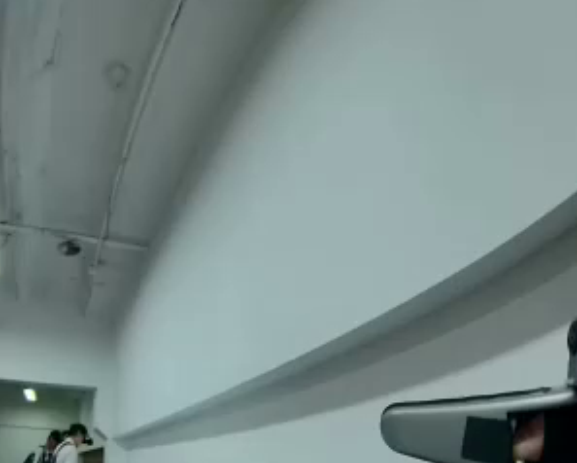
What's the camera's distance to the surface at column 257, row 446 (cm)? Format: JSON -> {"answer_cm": 99.4}
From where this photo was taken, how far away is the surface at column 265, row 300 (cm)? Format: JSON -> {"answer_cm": 102.8}
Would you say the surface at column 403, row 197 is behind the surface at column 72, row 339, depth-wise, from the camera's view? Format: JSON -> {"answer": false}
